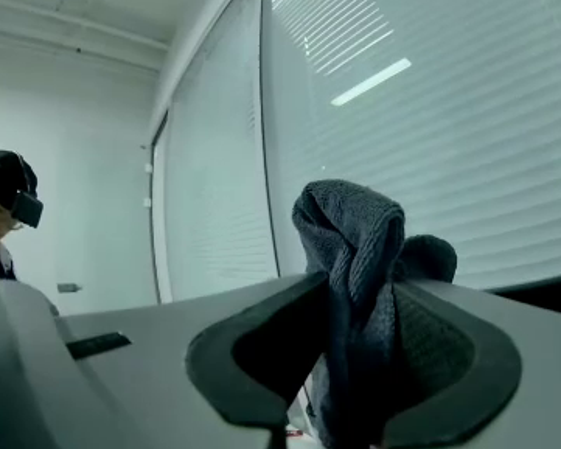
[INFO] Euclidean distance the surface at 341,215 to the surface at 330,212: 6 millimetres.
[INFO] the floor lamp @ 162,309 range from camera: Not visible.
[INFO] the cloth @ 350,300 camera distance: 100 millimetres.
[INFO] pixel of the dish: Not found.
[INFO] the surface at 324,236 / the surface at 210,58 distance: 1346 millimetres.
